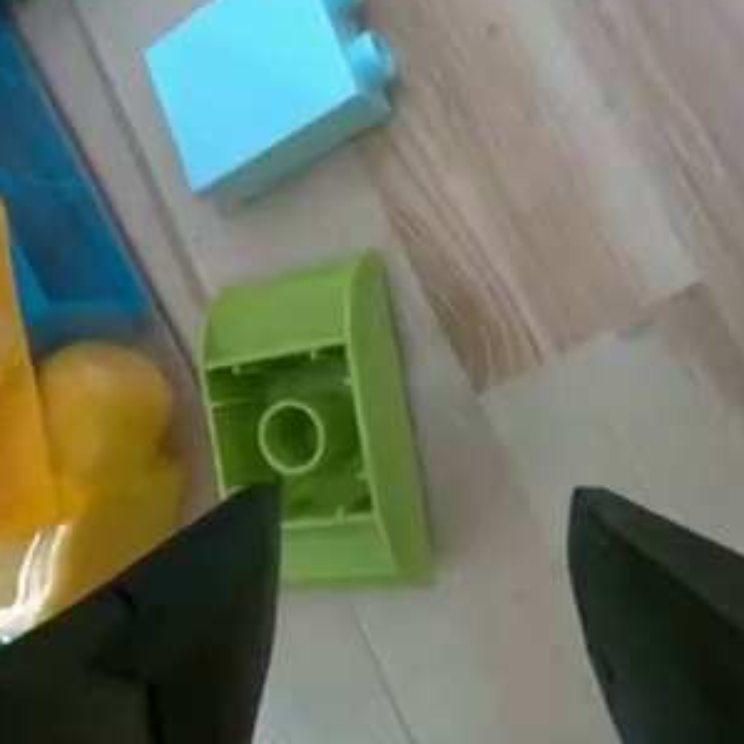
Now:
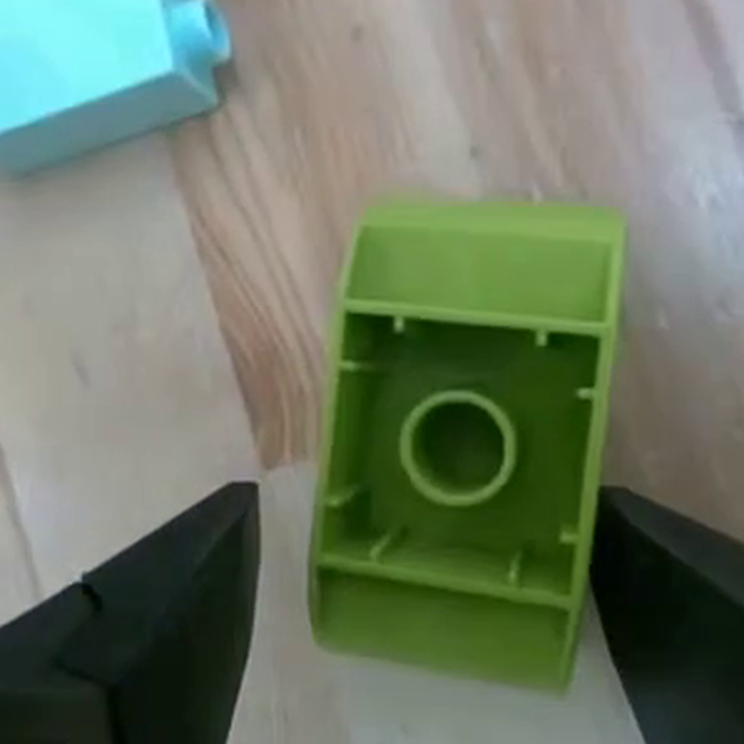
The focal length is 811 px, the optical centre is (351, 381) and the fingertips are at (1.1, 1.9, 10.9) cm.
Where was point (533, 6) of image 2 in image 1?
out of view
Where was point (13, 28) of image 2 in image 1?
[230, 93]
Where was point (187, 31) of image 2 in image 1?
[362, 60]
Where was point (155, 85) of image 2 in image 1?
[344, 108]
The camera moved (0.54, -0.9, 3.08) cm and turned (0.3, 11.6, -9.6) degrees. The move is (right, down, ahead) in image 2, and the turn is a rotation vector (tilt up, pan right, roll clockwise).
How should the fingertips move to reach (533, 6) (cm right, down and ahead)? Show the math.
Same point in image 1: out of view, so can't triangulate
Depth ≈ 11.2 cm
Right of the camera = (x - centre x) * depth / focal length = (533 - 351) * 11.2 / 811 = 2.5 cm
Down from the camera = (y - centre y) * depth / focal length = (6 - 381) * 11.2 / 811 = -5.2 cm
From the fingertips = (right, down, depth) - fingertips = (2.5, -5.2, 11.2) - (1.1, 1.9, 10.9) = (1.4, -7.1, 0.3) cm
Is that point where the fingertips would close? no
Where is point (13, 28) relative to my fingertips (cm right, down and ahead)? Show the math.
Same point in image 1: (230, 93)
Lens distortion: small
Corrected for the turn = (230, 93) rotated by (-0.3, -11.6, 9.6) degrees = (109, 54)
Parallax in x = 109 - 13 = 96 px
Pixels from centre = 109 - 351 = -242 px
Depth = (focal length * move right - pixels from centre * move ahead) / parallax = (811 * 0.54 - (-242) * 3.08) / 96 = (437.94 - (-745.36)) / 96 = 1183.3 / 96 = 12.3 cm
Right of the camera = (x - centre x) * depth / focal length = (13 - 351) * 12.3 / 811 = -5.1 cm
Down from the camera = (y - centre y) * depth / focal length = (28 - 381) * 12.3 / 811 = -5.4 cm
From the fingertips = (right, down, depth) - fingertips = (-5.1, -5.4, 12.3) - (1.1, 1.9, 10.9) = (-6.2, -7.3, 1.4) cm
Is that point where the fingertips would close? no
